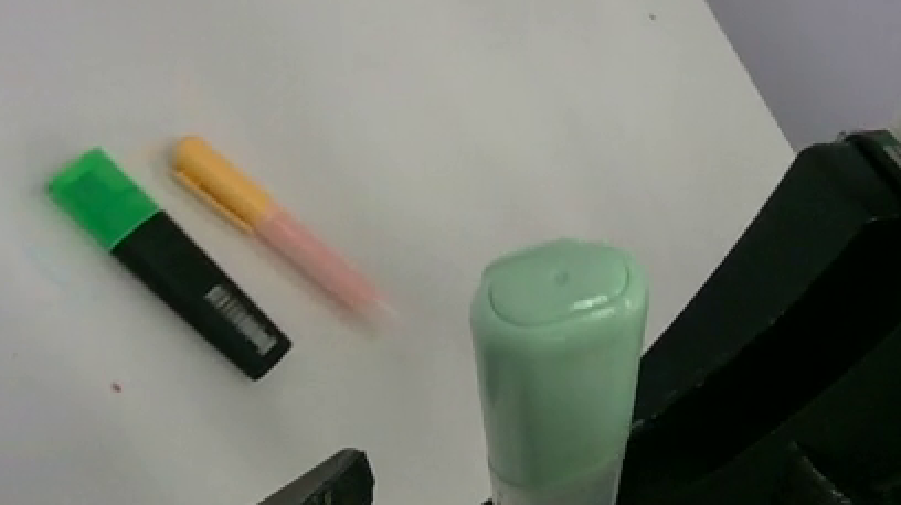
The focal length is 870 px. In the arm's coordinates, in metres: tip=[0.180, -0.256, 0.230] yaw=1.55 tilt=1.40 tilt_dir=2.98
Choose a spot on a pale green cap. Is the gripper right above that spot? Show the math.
Pale green cap: at (557, 307)
Where the gripper would land: (568, 465)
Offset right in the picture ≈ -0.031 m
Offset up in the picture ≈ 0.003 m
Picture right, in the arm's axes = (cos(yaw), sin(yaw)) = (cos(1.55), sin(1.55)) = (0.021, 1.000)
Picture up, in the arm's axes = (-sin(yaw), cos(yaw)) = (-1.000, 0.021)
Move = offset right × picture right + offset up × picture up = -0.031 × (0.021, 1.000) + 0.003 × (-1.000, 0.021) = (-0.004, -0.031) m
New position = tip + move = (0.180, -0.256) + (-0.004, -0.031) = (0.176, -0.287) m
Distance to move = √((-0.004)² + (-0.031)²) = 0.031 m
Lined up (within 0.02 m)? 0.031 ≥ 0.02, so no
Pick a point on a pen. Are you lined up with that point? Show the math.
Pen: at (199, 166)
Where the gripper would land: (568, 465)
Offset right in the picture ≈ -0.033 m
Offset up in the picture ≈ 0.176 m
Picture right, in the arm's axes = (cos(yaw), sin(yaw)) = (cos(1.55), sin(1.55)) = (0.021, 1.000)
Picture up, in the arm's axes = (-sin(yaw), cos(yaw)) = (-1.000, 0.021)
Move = offset right × picture right + offset up × picture up = -0.033 × (0.021, 1.000) + 0.176 × (-1.000, 0.021) = (-0.177, -0.029) m
New position = tip + move = (0.180, -0.256) + (-0.177, -0.029) = (0.003, -0.285) m
Distance to move = √((-0.177)² + (-0.029)²) = 0.179 m
Lined up (within 0.02 m)? 0.179 ≥ 0.02, so no
